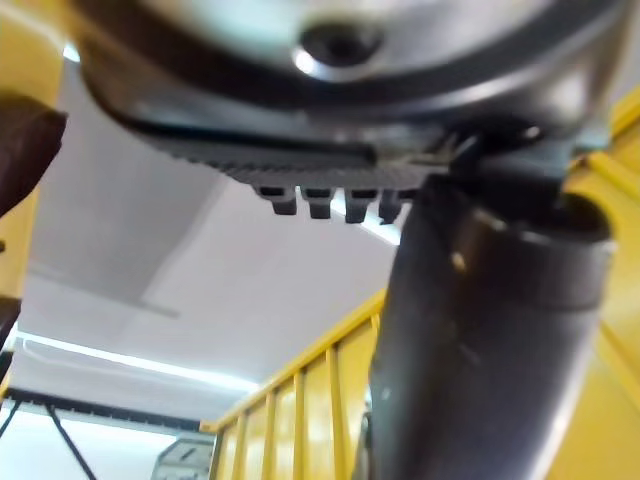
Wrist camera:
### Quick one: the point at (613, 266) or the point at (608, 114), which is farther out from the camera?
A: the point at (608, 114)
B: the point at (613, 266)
B

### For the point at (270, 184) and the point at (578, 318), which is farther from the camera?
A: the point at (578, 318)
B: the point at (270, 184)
B

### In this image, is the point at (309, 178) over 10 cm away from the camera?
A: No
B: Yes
A

